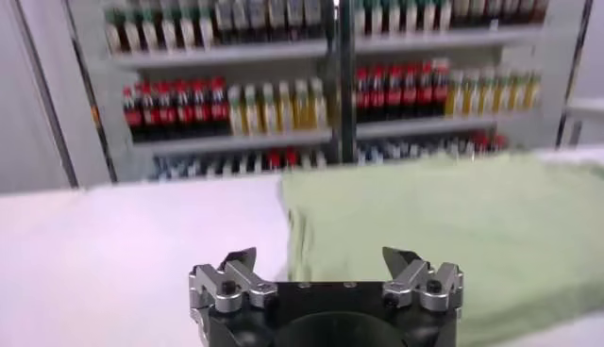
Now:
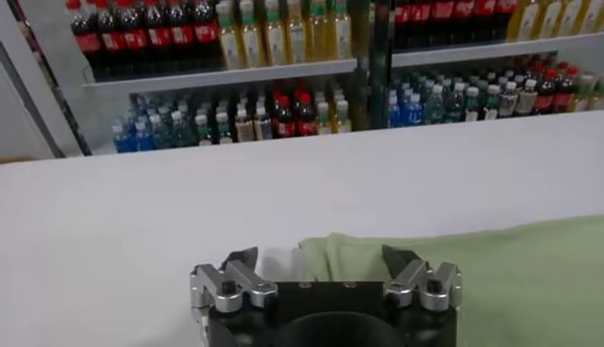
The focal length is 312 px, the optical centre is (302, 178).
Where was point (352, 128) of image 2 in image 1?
hidden
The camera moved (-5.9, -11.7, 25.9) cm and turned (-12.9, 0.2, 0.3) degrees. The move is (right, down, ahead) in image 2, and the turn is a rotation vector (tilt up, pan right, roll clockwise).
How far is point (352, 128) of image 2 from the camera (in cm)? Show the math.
Match in image 1: hidden, so can't triangulate
Depth by eye ~ 118.4 cm
